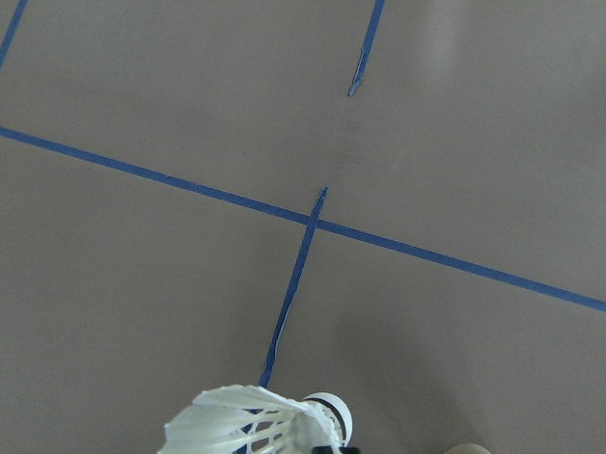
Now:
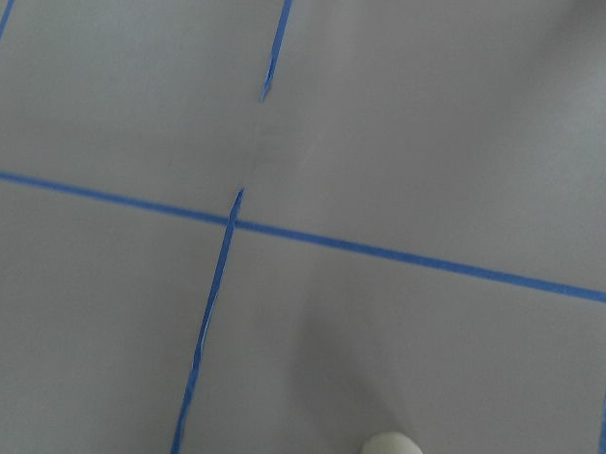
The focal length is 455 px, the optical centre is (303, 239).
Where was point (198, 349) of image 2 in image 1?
[272, 350]
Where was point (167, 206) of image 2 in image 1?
[242, 198]
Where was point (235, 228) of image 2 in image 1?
[317, 228]
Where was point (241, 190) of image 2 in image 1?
[325, 189]
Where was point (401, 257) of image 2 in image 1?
[488, 273]
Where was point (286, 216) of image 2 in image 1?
[371, 220]
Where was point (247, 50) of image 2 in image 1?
[336, 40]
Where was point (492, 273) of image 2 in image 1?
[575, 295]
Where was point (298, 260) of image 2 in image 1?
[382, 267]
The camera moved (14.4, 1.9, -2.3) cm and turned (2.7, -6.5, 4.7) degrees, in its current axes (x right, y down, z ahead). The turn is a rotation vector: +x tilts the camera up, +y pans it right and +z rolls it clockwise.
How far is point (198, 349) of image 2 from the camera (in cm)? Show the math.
Same point in image 1: (272, 350)
Lens distortion: small
With the camera's turn undone = (272, 350) rotated by (-2.7, 6.5, -4.7) degrees = (334, 373)
Disparity in x = 334 - 198 = 136 px
Pixels from centre = 334 - 303 = 31 px
Depth = (focal length × move right - pixels from centre × move ahead) / disparity = (455 × 14.4 - 31 × (-2.3)) / 136 = (6552 - (-71.3)) / 136 = 6623.3 / 136 = 48.7 cm
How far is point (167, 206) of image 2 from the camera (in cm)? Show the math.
Same point in image 1: (242, 198)
Lens distortion: small
With the camera's turn undone = (242, 198) rotated by (-2.7, 6.5, -4.7) degrees = (292, 223)
Disparity in x = 292 - 167 = 125 px
Pixels from centre = 292 - 303 = -11 px
Depth = (focal length × move right - pixels from centre × move ahead) / disparity = (455 × 14.4 - (-11) × (-2.3)) / 125 = (6552 - 25.3) / 125 = 6526.7 / 125 = 52.2 cm
